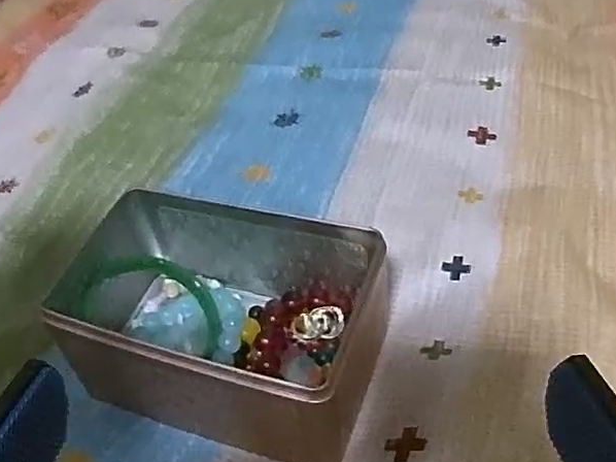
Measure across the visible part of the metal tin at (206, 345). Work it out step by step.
Actual size ~ 11.2 cm
Edge pixels: (182, 428), (246, 209)
Apparent size = sqrt((246 - 182)**2 + (428 - 209)**2) = 228 px
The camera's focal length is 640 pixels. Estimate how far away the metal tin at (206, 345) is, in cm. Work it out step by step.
Depth = focal length * actual size / apparent size = 640 * 11.2 / 228 = 31.4 cm
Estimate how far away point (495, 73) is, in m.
0.468
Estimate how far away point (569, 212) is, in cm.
36.2
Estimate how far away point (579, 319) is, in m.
0.310
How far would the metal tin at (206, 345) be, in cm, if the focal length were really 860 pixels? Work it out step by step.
Depth = focal length * actual size / apparent size = 860 * 11.2 / 228 = 42.2 cm
